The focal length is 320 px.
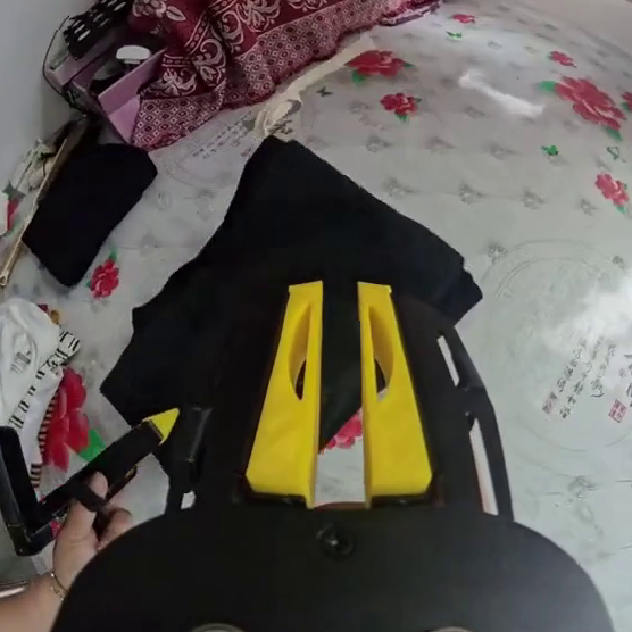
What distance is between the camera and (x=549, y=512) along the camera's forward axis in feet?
1.034

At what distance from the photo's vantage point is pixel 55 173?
2.023ft

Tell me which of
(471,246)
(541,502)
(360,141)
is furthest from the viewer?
(360,141)

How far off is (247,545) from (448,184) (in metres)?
0.561

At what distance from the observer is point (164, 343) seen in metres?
0.353

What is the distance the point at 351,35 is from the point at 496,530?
39.25 inches

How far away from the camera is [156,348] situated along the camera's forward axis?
1.160 feet

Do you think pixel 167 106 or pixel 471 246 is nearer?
pixel 471 246

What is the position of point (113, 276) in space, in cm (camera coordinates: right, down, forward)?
(-38.5, -6.9, 53.4)

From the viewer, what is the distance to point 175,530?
0.048 meters

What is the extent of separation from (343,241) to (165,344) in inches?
9.76

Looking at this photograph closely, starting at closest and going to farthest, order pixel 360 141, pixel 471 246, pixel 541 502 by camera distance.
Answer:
pixel 541 502 < pixel 471 246 < pixel 360 141

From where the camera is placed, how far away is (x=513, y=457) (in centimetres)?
35.0

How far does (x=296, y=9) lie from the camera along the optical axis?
1.729 ft

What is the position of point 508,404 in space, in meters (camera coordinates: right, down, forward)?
(0.254, 0.120, 0.372)

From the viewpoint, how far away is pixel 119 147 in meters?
0.548

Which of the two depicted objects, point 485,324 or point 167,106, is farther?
point 167,106

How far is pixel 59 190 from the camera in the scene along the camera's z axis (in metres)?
0.565

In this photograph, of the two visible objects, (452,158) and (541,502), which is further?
(452,158)

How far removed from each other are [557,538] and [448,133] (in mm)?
692

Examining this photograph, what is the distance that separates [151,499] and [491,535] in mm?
514

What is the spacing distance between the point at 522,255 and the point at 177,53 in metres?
0.770

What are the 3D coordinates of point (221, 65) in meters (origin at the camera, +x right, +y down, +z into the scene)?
(-0.213, -0.544, 0.552)
